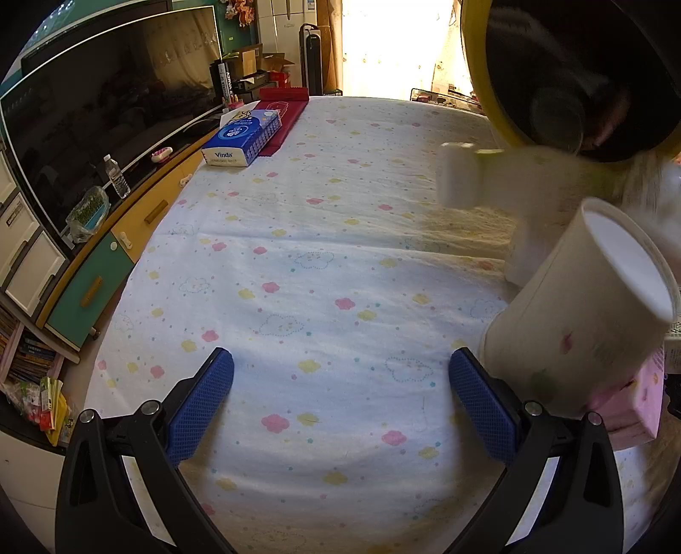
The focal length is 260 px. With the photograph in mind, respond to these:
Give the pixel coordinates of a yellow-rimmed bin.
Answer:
[566, 73]

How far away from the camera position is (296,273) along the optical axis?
0.138 m

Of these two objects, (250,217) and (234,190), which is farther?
(234,190)

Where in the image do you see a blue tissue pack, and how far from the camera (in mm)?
[243,137], 199 mm

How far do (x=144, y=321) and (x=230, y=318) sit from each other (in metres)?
0.059

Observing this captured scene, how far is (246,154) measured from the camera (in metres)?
0.202

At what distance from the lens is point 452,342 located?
113 mm

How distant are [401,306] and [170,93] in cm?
176.6

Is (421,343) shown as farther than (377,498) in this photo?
Yes

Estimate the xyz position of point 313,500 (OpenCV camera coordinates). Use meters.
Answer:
(-0.009, 0.085, 0.075)

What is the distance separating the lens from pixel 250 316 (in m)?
0.124

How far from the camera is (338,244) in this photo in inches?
5.90

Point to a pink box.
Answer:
[634, 409]

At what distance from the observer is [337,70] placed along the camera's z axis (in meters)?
1.939

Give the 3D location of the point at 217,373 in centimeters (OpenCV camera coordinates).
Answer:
(-4.8, 3.7, 9.3)

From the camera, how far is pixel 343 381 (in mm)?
105

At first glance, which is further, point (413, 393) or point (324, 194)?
point (324, 194)

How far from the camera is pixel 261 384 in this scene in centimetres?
10.4

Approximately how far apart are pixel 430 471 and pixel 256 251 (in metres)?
0.144

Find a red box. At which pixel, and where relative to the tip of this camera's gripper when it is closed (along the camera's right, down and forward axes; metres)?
(283, 115), offset (-0.060, -0.220, 0.118)

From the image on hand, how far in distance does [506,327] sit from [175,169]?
141.5 centimetres
